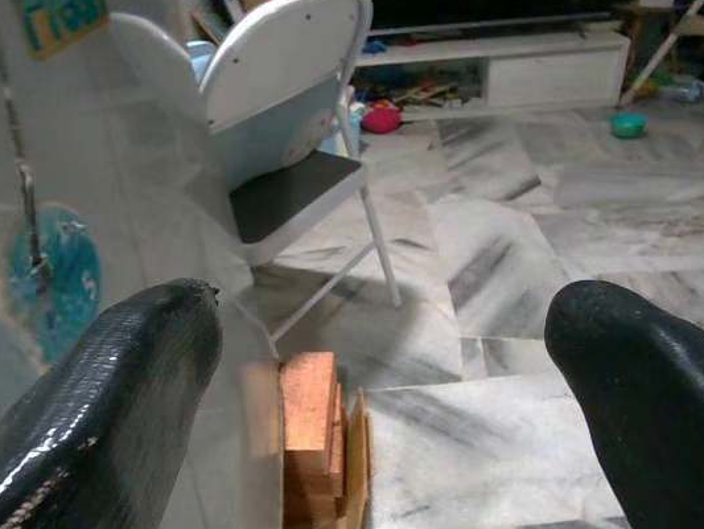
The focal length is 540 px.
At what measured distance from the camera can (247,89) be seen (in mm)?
768

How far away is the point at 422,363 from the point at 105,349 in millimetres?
1074

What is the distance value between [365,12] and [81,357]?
0.971 metres

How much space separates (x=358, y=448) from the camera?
89.8cm

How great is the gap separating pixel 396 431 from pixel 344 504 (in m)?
0.181

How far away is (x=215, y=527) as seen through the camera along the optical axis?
16.19 inches

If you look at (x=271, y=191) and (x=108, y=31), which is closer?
(x=108, y=31)

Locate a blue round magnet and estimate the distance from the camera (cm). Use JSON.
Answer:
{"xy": [53, 277], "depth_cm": 24.1}

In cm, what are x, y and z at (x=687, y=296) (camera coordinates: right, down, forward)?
(77.3, 7.5, 122.3)

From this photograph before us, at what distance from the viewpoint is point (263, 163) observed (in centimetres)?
96.2

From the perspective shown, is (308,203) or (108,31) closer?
(108,31)

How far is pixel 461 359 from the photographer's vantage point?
1.113 metres

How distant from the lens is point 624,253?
138.0cm

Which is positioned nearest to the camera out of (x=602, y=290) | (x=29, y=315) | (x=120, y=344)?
(x=120, y=344)

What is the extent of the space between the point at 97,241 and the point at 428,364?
2.939 ft

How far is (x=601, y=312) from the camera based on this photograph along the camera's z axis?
8.9 centimetres

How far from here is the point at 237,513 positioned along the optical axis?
0.474 m

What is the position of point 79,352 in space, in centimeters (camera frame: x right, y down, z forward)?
(-3.4, 1.1, 6.8)
